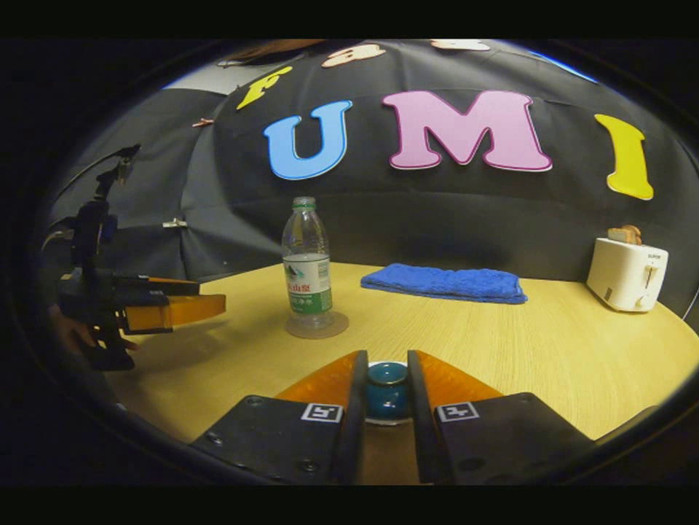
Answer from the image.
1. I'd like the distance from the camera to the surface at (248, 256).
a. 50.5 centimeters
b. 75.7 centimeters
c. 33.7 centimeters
b.
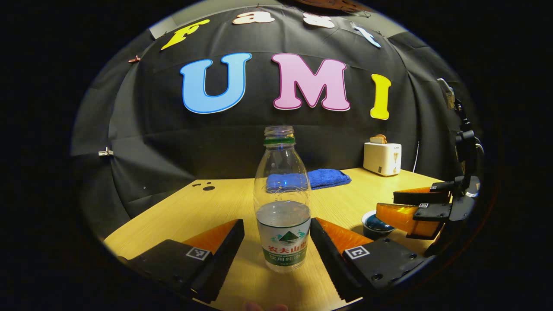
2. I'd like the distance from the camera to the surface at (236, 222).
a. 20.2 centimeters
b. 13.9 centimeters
b.
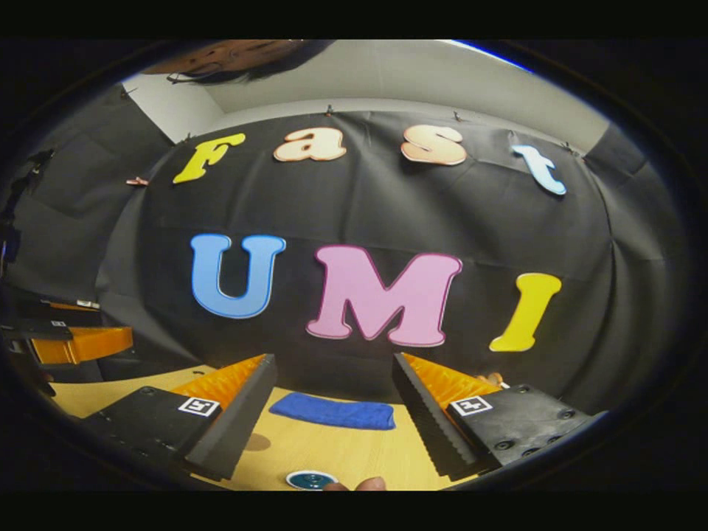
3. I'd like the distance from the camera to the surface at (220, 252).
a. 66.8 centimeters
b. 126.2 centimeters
a.
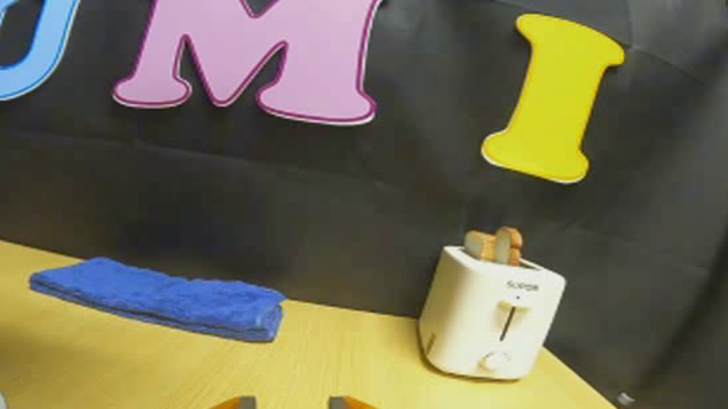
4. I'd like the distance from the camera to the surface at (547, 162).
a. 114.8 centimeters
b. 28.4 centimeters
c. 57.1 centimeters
c.
